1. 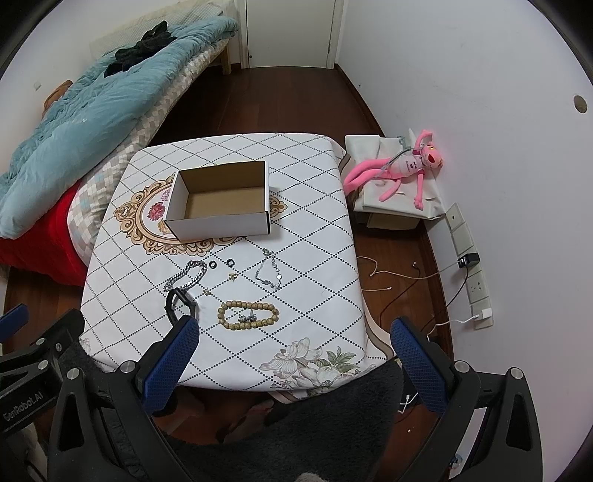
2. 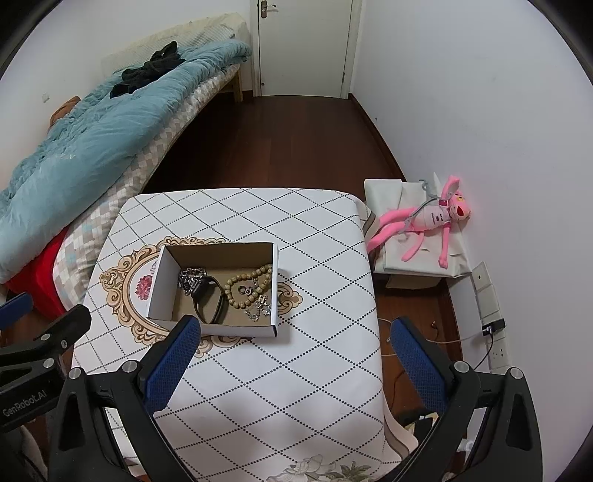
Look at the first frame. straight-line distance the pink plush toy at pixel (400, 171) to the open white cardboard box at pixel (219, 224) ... 74.2 centimetres
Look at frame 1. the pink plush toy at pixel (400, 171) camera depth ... 79.1 centimetres
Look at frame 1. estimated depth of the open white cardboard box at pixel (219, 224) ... 36.5 centimetres
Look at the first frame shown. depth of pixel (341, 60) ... 159.2 centimetres
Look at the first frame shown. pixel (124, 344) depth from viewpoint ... 30.2 centimetres
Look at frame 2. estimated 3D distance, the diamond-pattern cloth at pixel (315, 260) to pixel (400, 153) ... 107.0 centimetres
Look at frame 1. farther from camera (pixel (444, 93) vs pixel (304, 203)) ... Pixel (444, 93)
